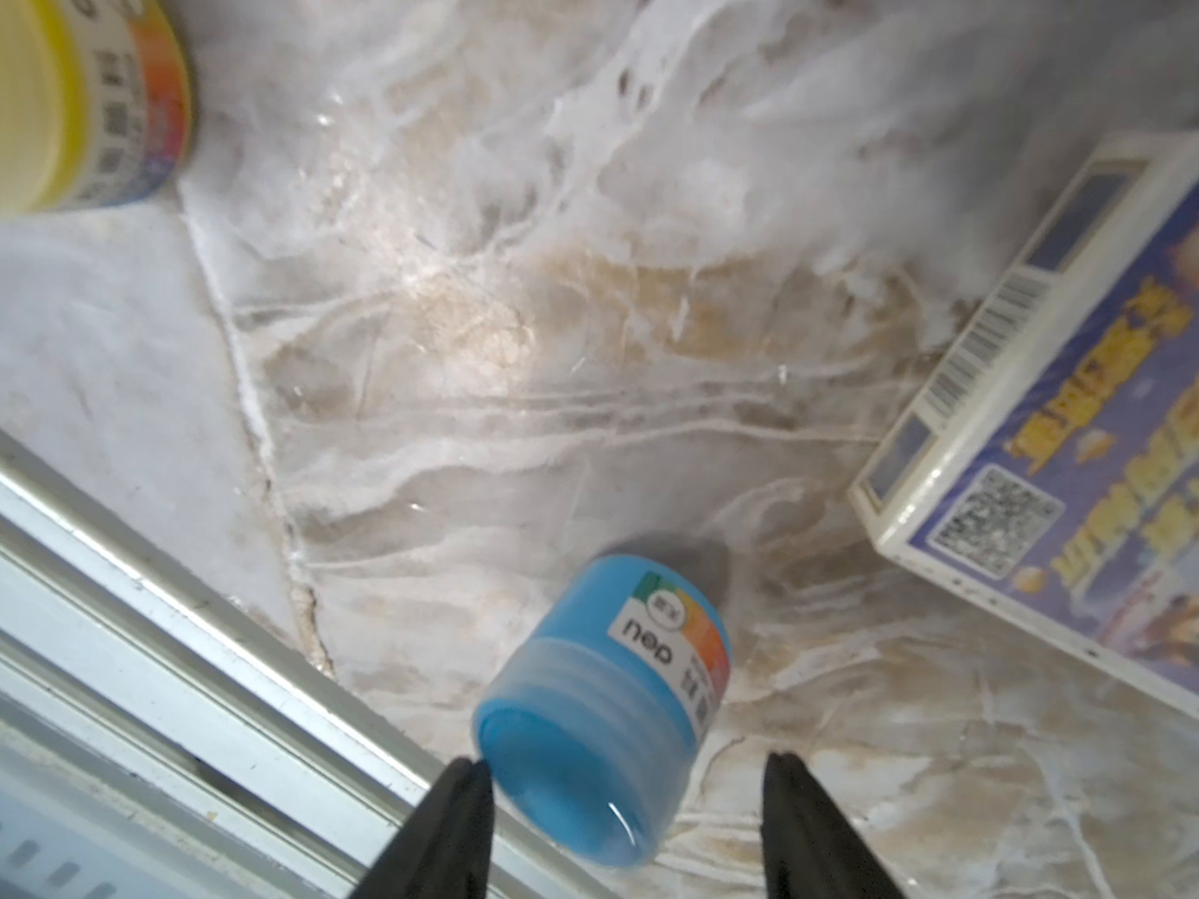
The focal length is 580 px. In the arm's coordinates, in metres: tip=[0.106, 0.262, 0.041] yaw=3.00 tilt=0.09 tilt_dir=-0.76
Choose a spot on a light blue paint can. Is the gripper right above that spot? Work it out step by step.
Light blue paint can: at (602, 703)
Where the gripper would land: (632, 785)
Offset right in the image ~ -0.004 m
Offset up in the image ~ 0.015 m
Image right, in the arm's axes = (cos(yaw), sin(yaw)) = (cos(3.00), sin(3.00)) = (-0.990, 0.141)
Image up, in the arm's axes = (-sin(yaw), cos(yaw)) = (-0.141, -0.990)
Move = offset right * image right + offset up * image up = -0.004 * (-0.990, 0.141) + 0.015 * (-0.141, -0.990) = (0.002, -0.015) m
Target = tip + move = (0.106, 0.262) + (0.002, -0.015) = (0.108, 0.247) m
Length of the move = sqrt(0.002**2 + (-0.015)**2) = 0.015 m
Lined up (within 0.02 m)? 0.015 < 0.02, so yes
